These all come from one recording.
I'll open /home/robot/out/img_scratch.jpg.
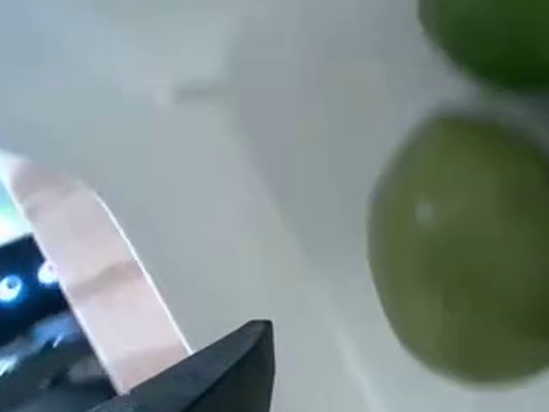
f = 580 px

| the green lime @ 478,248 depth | 11.1 cm. |
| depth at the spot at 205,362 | 8.8 cm. |
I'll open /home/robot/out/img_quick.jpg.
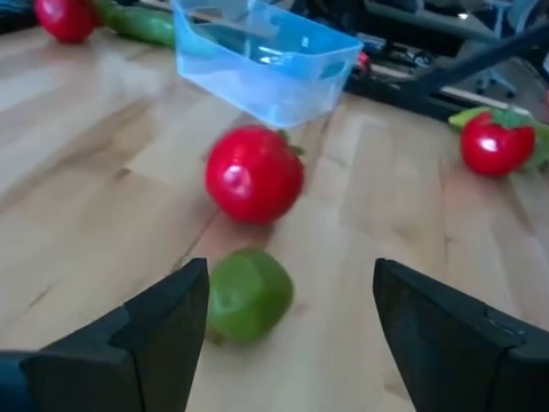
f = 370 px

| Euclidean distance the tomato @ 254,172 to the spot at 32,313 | 14.5 cm. |
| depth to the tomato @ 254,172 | 23.6 cm. |
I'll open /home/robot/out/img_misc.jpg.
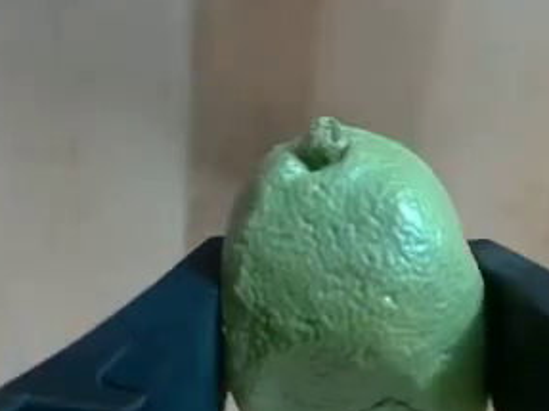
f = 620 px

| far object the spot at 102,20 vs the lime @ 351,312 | The spot at 102,20. |
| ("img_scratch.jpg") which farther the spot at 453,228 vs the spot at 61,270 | The spot at 61,270. |
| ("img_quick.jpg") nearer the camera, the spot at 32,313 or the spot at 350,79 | The spot at 32,313. |
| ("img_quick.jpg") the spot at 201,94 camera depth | 42.6 cm. |
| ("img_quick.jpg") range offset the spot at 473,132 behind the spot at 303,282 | 15.8 cm. |
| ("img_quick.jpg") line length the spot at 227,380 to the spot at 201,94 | 33.2 cm. |
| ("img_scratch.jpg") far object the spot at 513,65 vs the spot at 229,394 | The spot at 513,65. |
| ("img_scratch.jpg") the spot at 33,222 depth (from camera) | 31.9 cm. |
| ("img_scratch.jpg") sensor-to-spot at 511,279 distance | 10.9 cm. |
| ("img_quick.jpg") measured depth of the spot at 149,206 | 26.3 cm. |
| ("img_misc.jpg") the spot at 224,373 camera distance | 9.1 cm. |
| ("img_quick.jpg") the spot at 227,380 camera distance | 18.1 cm. |
